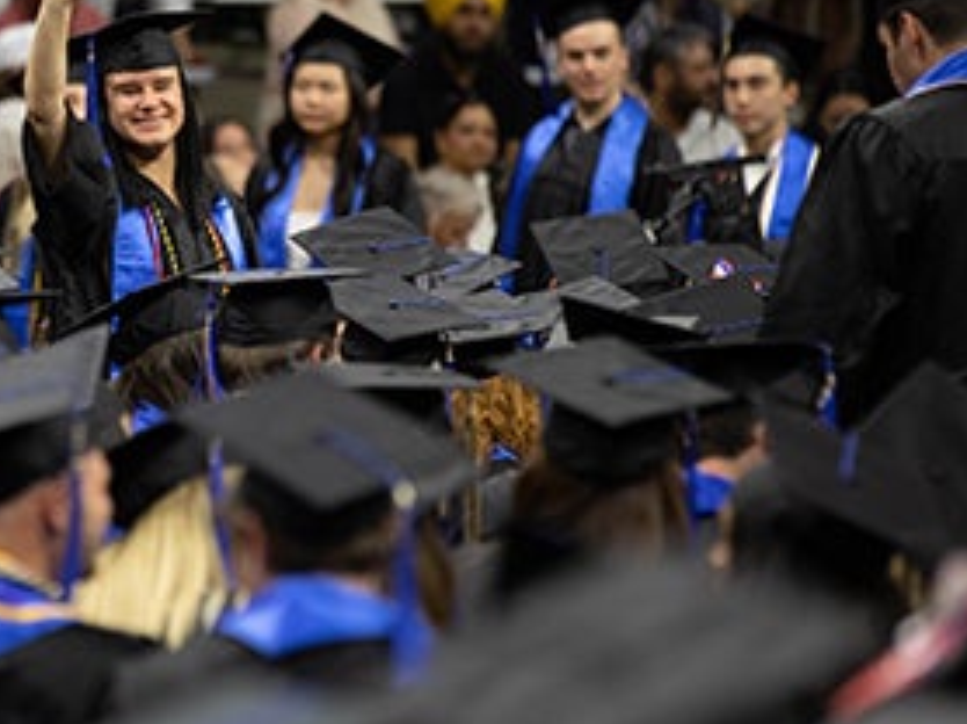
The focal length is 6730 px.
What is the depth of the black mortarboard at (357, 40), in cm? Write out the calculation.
Endpoints: (293, 40), (403, 61)
Real size: about 31.2 cm
Size in the image = sqrt((403 - 293)^2 + (61 - 40)^2) = 112 px
Distance = focal length * real size / size in the image = 6730 * 31.2 / 112 = 1874.8 cm
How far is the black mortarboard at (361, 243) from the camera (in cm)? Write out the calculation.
Endpoints: (292, 235), (446, 256)
Real size: about 35.9 cm
Size in the image = sqrt((446 - 292)^2 + (256 - 235)^2) = 155 px
Distance = focal length * real size / size in the image = 6730 * 35.9 / 155 = 1558.8 cm
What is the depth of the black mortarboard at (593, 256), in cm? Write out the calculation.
Endpoints: (539, 258), (656, 247)
Real size: about 27.9 cm
Size in the image = sqrt((656 - 539)^2 + (258 - 247)^2) = 118 px
Distance = focal length * real size / size in the image = 6730 * 27.9 / 118 = 1591.2 cm
